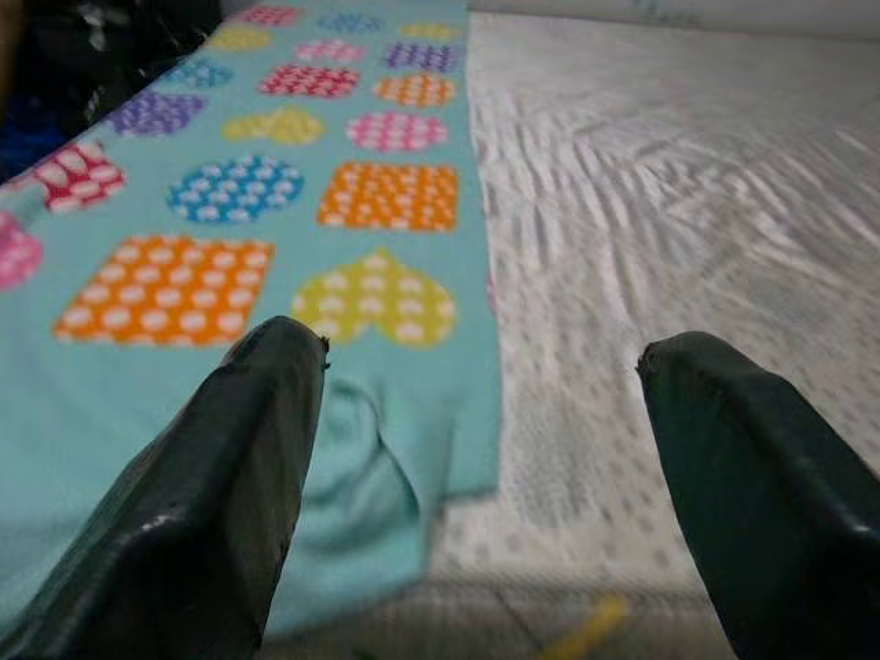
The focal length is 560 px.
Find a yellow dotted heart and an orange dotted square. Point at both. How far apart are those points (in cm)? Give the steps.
Yellow dotted heart: pixel (377, 292), depth ≈ 46.6 cm
Orange dotted square: pixel (167, 289), depth ≈ 45.2 cm
Difference across the image ≈ 17.0 cm
Depth difference = 46.6 - 45.2 = 1.4 cm
Distance = √(difference across the image² + depth difference²) = √(17.0² + 1.4²) = 17.1 cm
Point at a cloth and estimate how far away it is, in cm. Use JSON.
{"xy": [292, 175], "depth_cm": 61.6}
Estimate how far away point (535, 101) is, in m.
0.863
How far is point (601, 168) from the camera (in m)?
0.691
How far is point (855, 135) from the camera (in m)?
0.828
